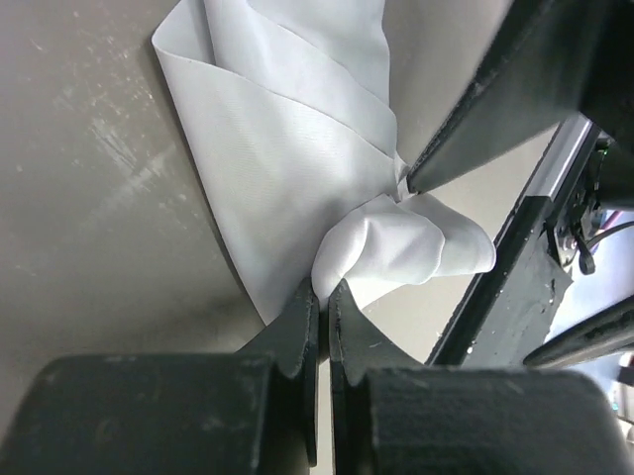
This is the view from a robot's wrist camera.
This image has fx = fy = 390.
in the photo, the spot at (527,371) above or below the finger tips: below
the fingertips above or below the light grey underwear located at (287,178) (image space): below
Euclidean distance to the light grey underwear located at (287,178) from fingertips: 0.045 metres
